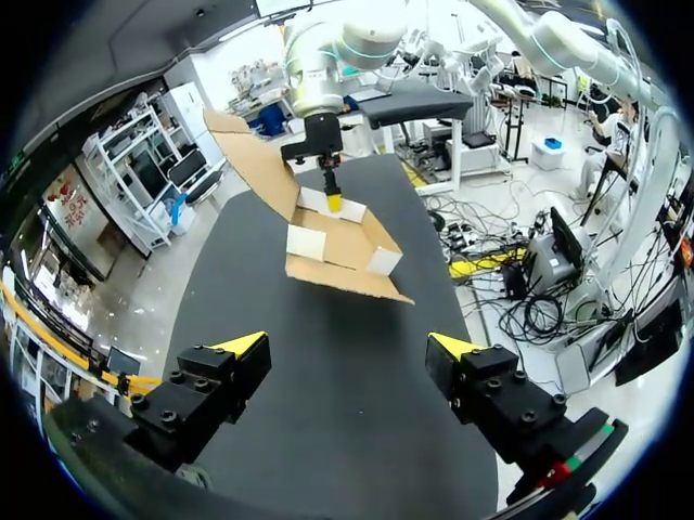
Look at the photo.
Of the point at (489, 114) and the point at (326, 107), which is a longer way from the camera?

The point at (489, 114).

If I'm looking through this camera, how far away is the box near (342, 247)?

0.34 meters.

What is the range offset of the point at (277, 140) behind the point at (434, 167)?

1.92 meters.

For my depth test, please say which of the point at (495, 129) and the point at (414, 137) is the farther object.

The point at (414, 137).

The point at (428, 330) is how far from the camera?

0.34 meters.

